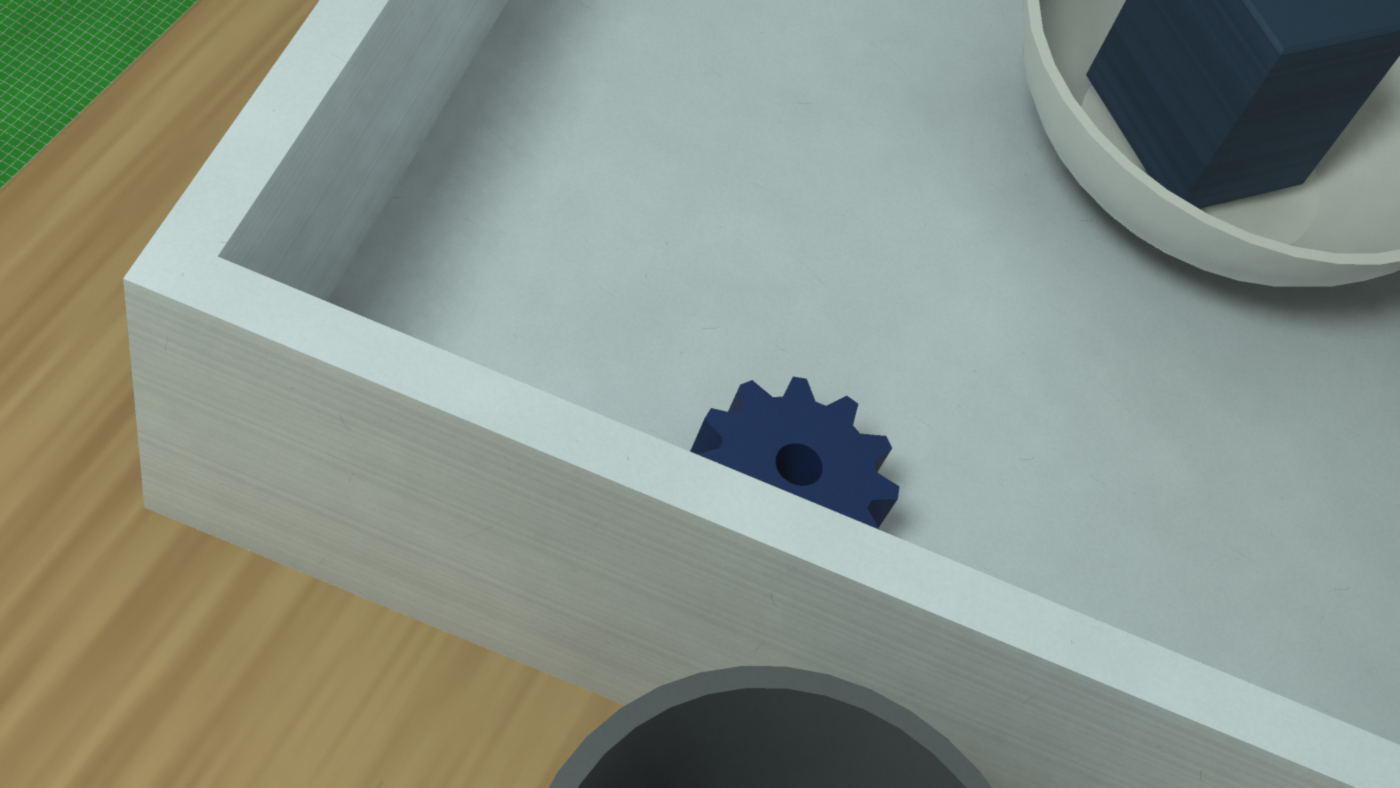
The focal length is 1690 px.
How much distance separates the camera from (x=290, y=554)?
0.32 m

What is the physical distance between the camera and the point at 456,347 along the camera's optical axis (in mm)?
357

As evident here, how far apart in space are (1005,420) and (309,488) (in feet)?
0.53

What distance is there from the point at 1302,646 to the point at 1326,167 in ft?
0.46

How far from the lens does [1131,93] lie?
42.3 cm

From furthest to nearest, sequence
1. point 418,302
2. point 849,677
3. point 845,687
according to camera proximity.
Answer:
point 418,302 > point 849,677 > point 845,687

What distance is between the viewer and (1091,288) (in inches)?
16.04

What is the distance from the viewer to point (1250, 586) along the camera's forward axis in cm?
37.1

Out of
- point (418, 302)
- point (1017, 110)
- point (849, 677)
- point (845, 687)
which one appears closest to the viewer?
point (845, 687)

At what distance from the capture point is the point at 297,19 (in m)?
0.40

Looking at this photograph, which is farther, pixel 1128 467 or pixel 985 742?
pixel 1128 467

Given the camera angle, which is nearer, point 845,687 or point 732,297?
point 845,687

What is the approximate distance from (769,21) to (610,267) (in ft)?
0.31

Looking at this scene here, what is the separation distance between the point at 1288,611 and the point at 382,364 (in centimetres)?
21.3

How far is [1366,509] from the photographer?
1.279 feet

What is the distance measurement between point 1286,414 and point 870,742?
0.22m

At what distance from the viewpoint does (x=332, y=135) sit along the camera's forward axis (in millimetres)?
308

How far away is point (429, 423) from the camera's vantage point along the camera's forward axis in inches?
10.56

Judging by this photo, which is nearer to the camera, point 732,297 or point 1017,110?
point 732,297

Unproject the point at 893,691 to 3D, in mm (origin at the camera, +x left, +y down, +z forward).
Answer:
(-33, 51, 288)

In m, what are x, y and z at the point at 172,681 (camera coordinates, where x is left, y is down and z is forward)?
(0.096, 0.052, 0.308)

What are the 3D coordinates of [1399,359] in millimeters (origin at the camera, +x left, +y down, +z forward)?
(-173, -9, 418)

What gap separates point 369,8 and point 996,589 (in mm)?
152
